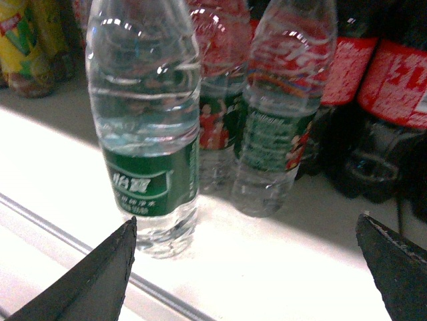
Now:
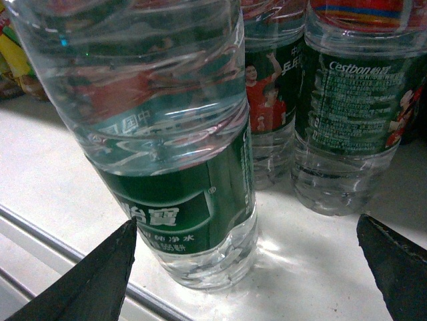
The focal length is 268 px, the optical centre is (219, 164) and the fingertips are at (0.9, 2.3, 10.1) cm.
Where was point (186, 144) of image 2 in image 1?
[159, 143]
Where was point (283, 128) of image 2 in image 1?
[225, 149]
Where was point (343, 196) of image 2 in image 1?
[262, 202]
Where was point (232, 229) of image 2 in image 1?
[179, 206]
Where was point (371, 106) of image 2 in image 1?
[275, 141]
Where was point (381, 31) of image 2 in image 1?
[281, 98]
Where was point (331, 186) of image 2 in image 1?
[253, 193]
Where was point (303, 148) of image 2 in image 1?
[237, 165]
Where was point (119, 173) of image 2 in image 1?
[116, 152]
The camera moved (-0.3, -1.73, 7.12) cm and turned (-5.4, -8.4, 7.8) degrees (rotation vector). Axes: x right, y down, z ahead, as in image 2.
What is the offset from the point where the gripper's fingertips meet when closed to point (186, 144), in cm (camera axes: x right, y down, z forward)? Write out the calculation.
Same point in image 1: (159, 143)
Lens distortion: small
With the camera's turn undone = (159, 143) rotated by (5.4, 8.4, -7.8) degrees = (195, 124)
Parallax in y = 124 - 144 = -20 px
Pixels from centre = 124 - 164 = -40 px
Depth = (focal length * move down - pixels from centre * move ahead) / parallax = (268 * (-1.73) - (-40) * 7.12) / (-20) = (-463.64 - (-284.8)) / (-20) = -178.84 / (-20) = 8.9 cm
Right of the camera = (x - centre x) * depth / focal length = (186 - 219) * 8.9 / 268 = -1.1 cm
Down from the camera = (y - centre y) * depth / focal length = (144 - 164) * 8.9 / 268 = -0.7 cm
Offset = (right, down, depth) - fingertips = (-1.1, -0.7, 8.9) - (0.9, 2.3, 10.1) = (-2.0, -3.0, -1.2) cm
Between the fingers? no
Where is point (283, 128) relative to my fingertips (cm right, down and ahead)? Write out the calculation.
Same point in image 1: (225, 149)
Lens distortion: small
With the camera's turn undone = (225, 149) rotated by (5.4, 8.4, -7.8) degrees = (261, 120)
Parallax in x = 261 - 283 = -22 px
Pixels from centre = 261 - 219 = 42 px
Depth = (focal length * move right - pixels from centre * move ahead) / parallax = (268 * (-0.3) - 42 * 7.12) / (-22) = (-80.4 - 299.04) / (-22) = -379.44 / (-22) = 17.2 cm
Right of the camera = (x - centre x) * depth / focal length = (283 - 219) * 17.2 / 268 = 4.1 cm
Down from the camera = (y - centre y) * depth / focal length = (128 - 164) * 17.2 / 268 = -2.3 cm
Offset = (right, down, depth) - fingertips = (4.1, -2.3, 17.2) - (0.9, 2.3, 10.1) = (3.2, -4.6, 7.1) cm
Between the fingers? no
